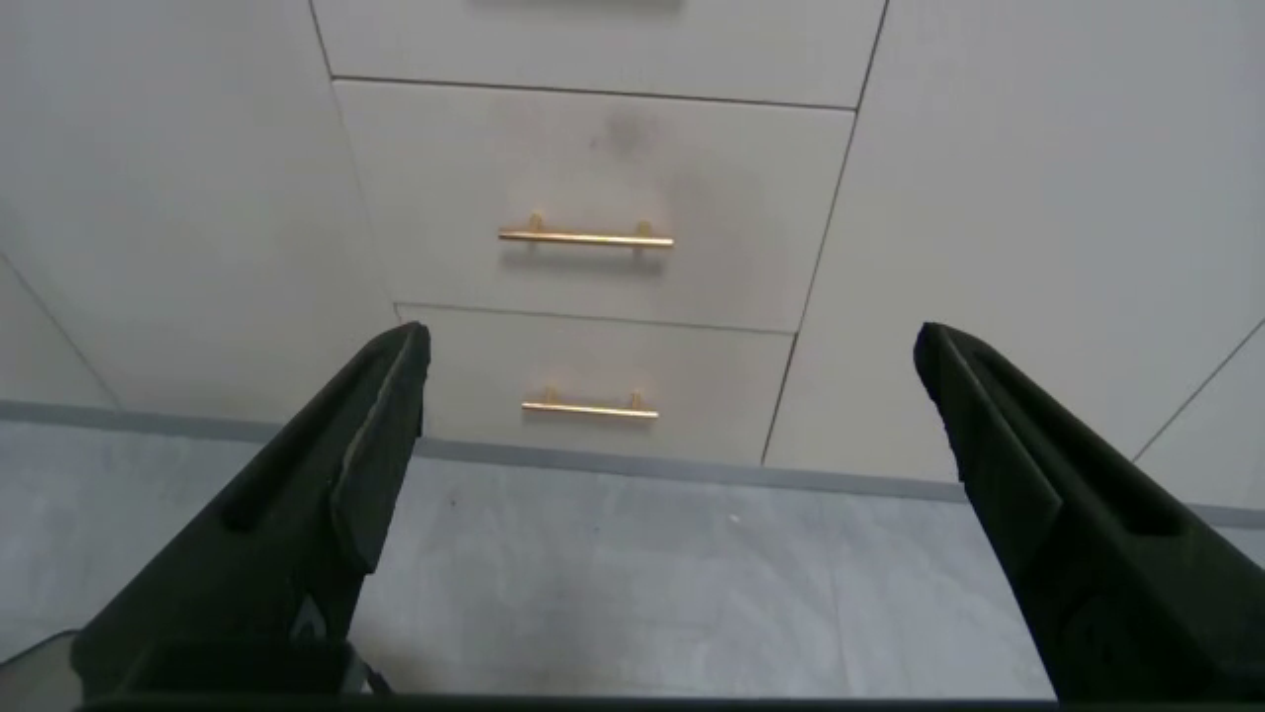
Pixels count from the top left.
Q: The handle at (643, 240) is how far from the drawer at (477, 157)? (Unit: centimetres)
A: 15.6
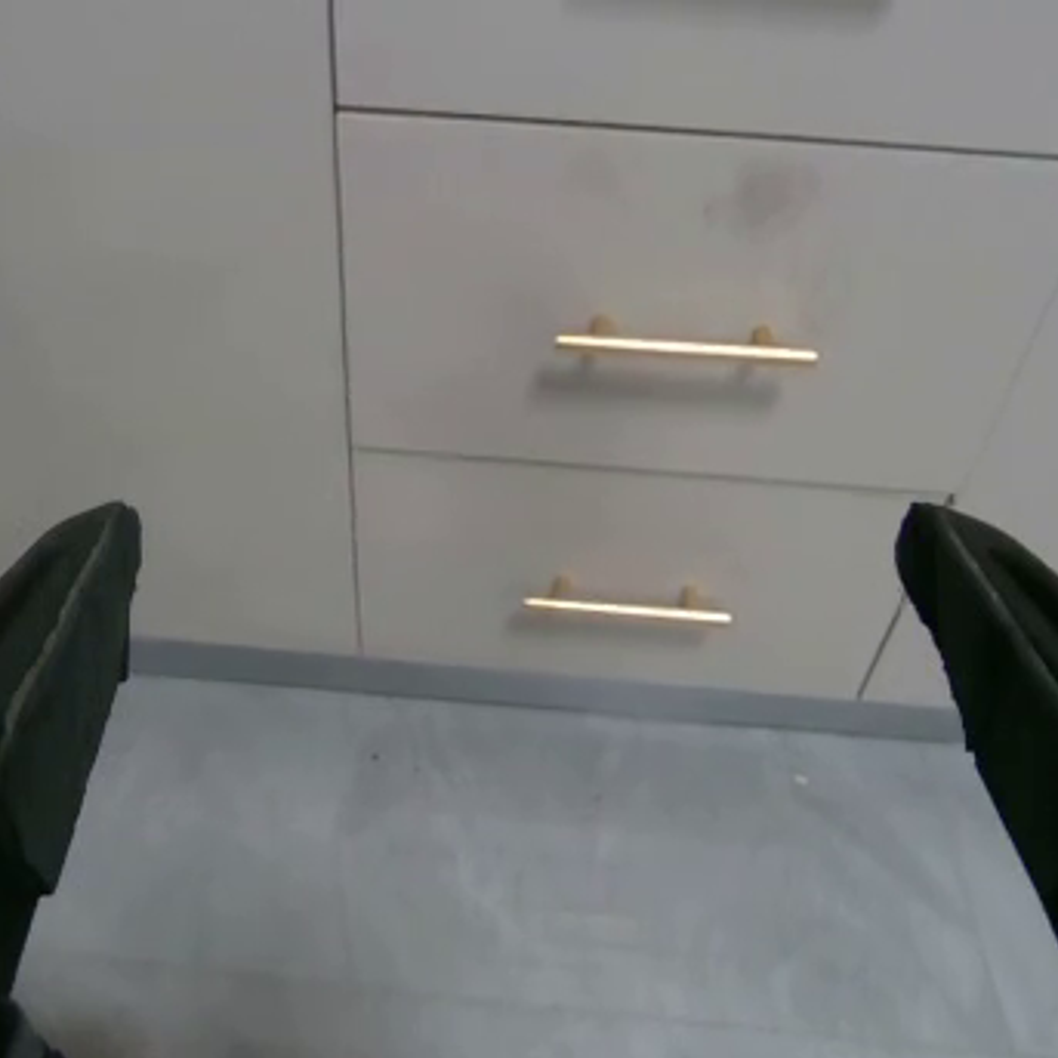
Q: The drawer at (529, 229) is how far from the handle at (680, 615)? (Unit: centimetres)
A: 34.0
